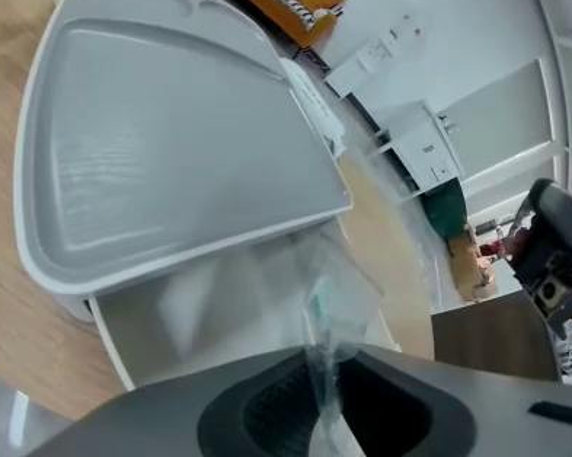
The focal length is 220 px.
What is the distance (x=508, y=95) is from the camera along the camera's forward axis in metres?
1.743

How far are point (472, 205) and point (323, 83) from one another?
348.5 cm

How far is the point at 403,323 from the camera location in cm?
33.0

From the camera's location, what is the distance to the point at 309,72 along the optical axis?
199.5cm

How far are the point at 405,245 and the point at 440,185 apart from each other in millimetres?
3056

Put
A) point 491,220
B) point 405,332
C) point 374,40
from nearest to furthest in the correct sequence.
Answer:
point 405,332
point 374,40
point 491,220

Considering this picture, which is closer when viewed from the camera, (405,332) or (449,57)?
(405,332)

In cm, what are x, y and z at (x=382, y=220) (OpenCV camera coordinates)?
(20.0, -1.8, 42.9)

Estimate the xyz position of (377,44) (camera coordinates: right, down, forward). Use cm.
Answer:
(83.7, -190.0, 173.4)

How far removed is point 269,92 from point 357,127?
8.061 feet

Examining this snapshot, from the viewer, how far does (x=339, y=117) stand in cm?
200.4

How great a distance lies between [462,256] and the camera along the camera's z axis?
2.964 metres

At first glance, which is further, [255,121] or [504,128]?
[504,128]

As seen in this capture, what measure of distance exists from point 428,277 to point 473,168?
229.5 cm

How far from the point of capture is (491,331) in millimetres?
488

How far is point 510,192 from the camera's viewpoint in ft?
9.031

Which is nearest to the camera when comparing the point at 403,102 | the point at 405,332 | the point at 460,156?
the point at 405,332

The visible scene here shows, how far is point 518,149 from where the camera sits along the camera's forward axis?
2198 mm

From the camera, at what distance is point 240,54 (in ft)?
0.509

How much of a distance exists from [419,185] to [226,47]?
3167 mm

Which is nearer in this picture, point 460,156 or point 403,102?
point 403,102

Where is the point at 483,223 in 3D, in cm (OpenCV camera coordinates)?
(397.0, -15.2, 334.7)

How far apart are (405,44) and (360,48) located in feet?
1.579
